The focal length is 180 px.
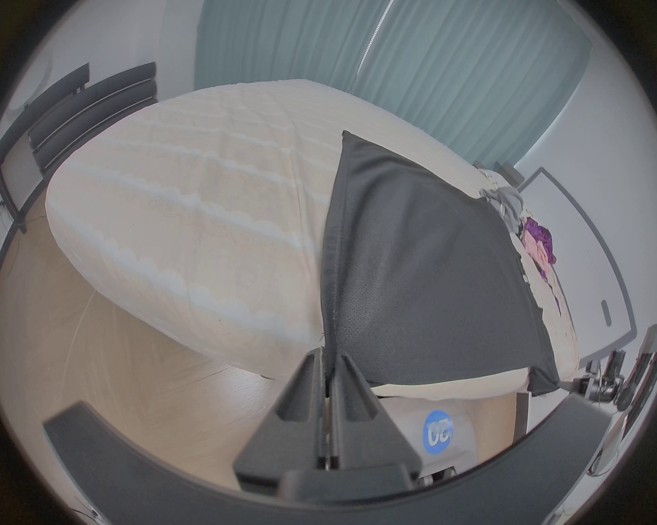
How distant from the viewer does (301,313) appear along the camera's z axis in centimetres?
13.0

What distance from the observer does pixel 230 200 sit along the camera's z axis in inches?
6.27

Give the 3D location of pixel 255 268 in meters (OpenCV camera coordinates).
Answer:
(-0.057, 0.005, 0.135)

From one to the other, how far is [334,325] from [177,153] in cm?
28.3

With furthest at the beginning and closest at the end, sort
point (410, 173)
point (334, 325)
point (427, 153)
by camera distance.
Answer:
point (427, 153)
point (410, 173)
point (334, 325)

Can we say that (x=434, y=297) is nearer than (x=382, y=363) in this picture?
No

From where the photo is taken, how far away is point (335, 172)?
0.240 meters

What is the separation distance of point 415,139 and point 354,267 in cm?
77.1

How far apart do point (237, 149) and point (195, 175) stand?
7.8cm

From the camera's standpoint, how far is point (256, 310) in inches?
4.81

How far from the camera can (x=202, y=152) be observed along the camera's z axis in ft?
0.593

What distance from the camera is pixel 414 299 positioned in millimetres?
162

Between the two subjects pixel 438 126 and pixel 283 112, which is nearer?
pixel 283 112

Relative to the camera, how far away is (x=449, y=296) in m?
0.173

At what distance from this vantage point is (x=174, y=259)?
0.380 ft

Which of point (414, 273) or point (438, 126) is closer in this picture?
point (414, 273)

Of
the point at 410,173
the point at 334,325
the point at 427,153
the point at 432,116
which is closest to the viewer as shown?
the point at 334,325

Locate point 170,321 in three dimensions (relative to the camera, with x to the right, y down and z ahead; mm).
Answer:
(-141, 53, 122)

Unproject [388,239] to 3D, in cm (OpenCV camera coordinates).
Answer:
(6.7, -2.6, 18.9)

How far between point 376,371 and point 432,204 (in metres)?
0.264

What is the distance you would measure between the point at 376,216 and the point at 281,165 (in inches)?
5.50

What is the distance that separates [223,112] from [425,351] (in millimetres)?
505

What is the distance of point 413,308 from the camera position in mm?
158
